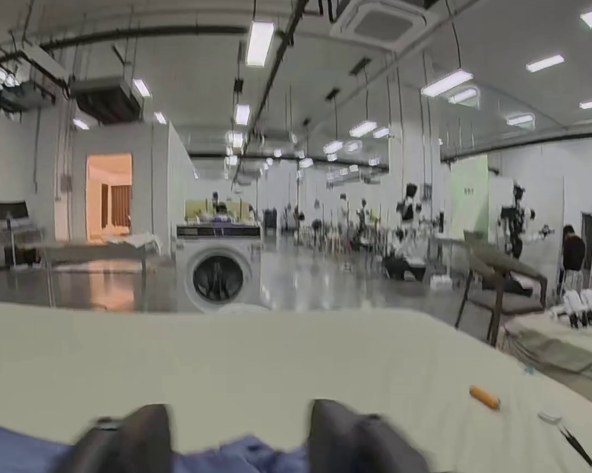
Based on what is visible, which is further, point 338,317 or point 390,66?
point 390,66

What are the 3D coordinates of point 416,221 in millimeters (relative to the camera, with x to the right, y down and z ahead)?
(1981, -278, 4934)

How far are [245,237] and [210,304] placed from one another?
53.5cm

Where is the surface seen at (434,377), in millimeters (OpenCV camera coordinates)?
(316, 299, 607)

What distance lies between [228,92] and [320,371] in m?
9.660

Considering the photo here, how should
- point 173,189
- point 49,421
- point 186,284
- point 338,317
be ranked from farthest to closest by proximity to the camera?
point 173,189, point 186,284, point 338,317, point 49,421

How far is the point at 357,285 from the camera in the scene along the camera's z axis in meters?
4.464

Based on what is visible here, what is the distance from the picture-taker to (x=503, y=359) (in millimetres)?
698

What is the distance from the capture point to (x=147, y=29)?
12.262ft

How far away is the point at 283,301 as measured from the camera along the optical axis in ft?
11.175

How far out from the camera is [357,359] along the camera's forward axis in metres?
0.701

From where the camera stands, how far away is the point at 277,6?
4756mm

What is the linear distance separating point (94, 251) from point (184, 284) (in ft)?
2.150

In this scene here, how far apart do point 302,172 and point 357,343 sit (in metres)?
7.897

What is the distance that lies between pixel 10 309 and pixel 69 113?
6.912 m

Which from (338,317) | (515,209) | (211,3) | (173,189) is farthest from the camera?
(173,189)

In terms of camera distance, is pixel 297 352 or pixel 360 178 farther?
pixel 360 178

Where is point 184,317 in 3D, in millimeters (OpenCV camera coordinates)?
(-361, 261, 944)

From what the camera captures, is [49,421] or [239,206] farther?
[239,206]

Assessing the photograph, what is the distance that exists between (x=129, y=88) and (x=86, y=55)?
5.684ft

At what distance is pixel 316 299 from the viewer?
354.3 centimetres

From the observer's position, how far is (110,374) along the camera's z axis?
0.516 metres

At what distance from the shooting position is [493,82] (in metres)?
7.232
